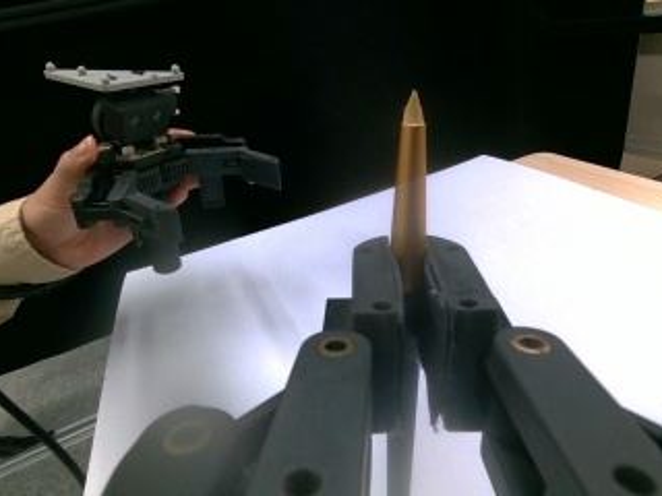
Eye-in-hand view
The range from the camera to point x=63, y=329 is 5 ft.
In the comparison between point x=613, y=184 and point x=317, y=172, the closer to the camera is point x=613, y=184.
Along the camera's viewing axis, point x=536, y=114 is 5 ft out.
